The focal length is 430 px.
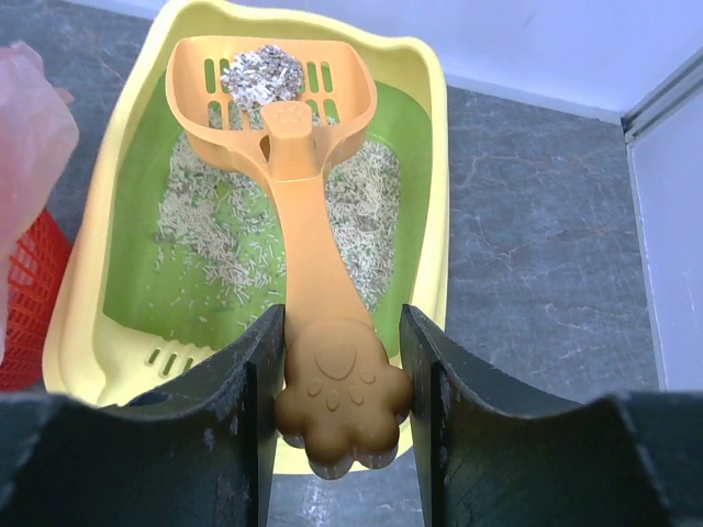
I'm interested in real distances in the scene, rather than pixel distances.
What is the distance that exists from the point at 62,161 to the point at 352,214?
266 millimetres

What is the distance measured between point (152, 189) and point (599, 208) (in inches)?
19.59

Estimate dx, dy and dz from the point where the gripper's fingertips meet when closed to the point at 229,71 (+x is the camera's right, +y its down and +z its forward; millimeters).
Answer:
(-64, -124, 86)

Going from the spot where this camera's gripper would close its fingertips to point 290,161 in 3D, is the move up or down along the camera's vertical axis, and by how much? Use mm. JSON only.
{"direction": "up", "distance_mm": 56}

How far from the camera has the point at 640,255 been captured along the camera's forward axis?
49.8 centimetres

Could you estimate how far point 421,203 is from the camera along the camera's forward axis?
0.41 meters

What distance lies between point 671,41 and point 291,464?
23.73 inches

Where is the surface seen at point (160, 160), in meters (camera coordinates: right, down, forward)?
(-0.181, -0.099, 0.410)

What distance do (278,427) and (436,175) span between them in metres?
0.24

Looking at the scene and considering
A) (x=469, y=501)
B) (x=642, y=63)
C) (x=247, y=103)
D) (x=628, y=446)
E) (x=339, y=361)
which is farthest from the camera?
(x=642, y=63)

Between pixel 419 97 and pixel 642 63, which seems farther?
pixel 642 63

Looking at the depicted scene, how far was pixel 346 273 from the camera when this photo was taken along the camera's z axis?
144mm

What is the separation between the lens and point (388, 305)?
419 mm

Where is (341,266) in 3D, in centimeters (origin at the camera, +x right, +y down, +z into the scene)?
(-0.3, 0.1, 14.6)

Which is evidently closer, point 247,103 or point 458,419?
point 458,419

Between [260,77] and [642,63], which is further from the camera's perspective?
[642,63]

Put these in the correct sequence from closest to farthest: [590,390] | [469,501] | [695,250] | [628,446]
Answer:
1. [628,446]
2. [469,501]
3. [590,390]
4. [695,250]

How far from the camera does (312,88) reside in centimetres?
25.0

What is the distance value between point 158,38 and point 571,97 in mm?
517

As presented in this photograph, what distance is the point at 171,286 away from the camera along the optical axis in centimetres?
39.5

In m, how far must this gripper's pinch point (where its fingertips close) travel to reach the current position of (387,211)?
0.31

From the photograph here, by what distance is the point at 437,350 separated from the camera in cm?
10.4

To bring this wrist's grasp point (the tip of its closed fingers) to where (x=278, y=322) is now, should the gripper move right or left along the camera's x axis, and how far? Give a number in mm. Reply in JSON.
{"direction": "left", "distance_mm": 20}

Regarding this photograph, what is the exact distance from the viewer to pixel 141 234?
39.7 cm

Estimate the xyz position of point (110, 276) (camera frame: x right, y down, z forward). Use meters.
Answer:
(-0.172, 0.009, 0.307)

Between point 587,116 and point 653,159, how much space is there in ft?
0.33

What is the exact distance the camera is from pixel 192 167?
0.42 m
